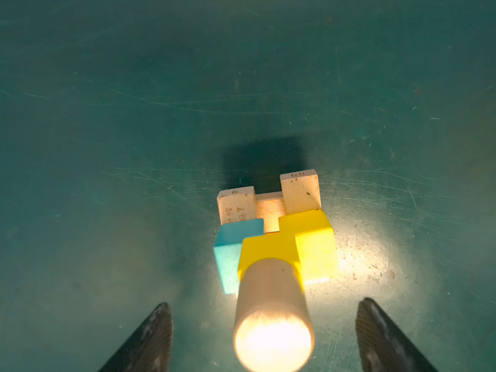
Operator: If a cord tied at the lens exactly reached the tan cylinder @ [272, 309], would it be too short for the teal cube @ [229, 258]?
Robot: yes
Operator: If the tan cylinder @ [272, 309] were moved to exactly where the teal cube @ [229, 258] is, would it look smaller in the photo?
Robot: yes
